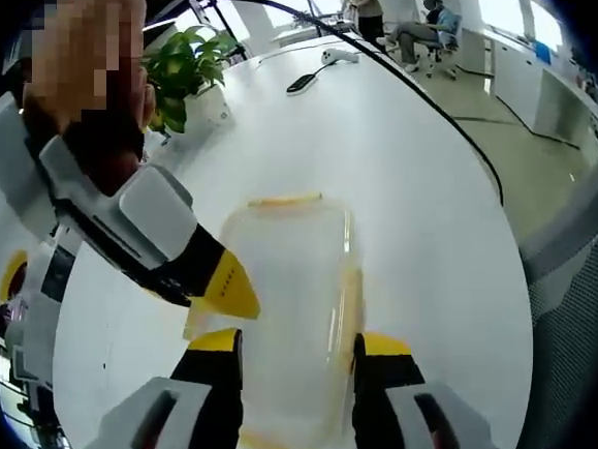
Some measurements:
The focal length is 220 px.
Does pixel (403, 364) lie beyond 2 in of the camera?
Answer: yes
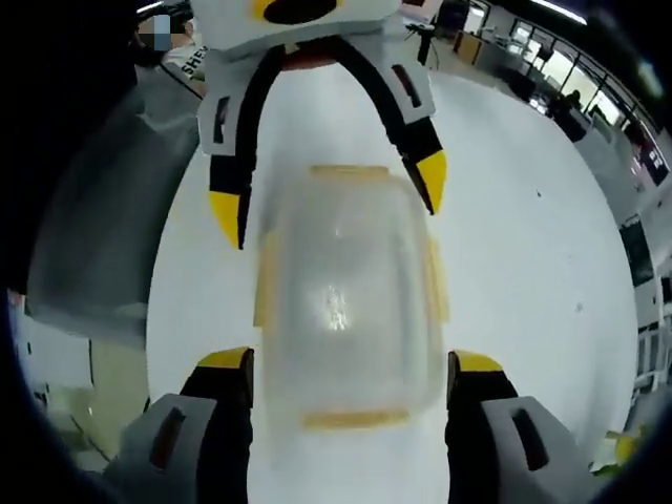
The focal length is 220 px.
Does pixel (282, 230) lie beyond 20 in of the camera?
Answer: no
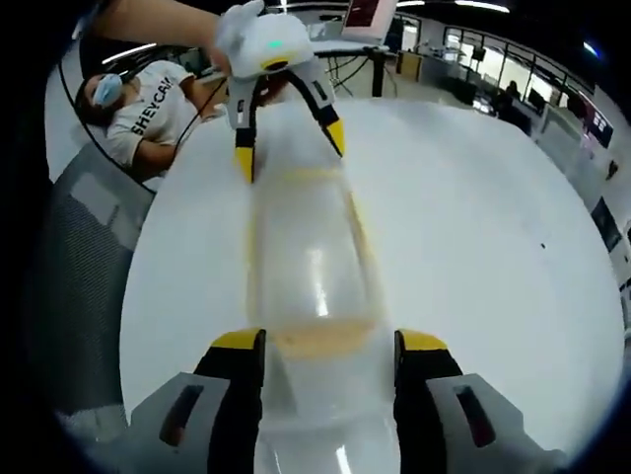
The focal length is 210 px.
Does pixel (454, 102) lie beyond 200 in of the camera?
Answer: no
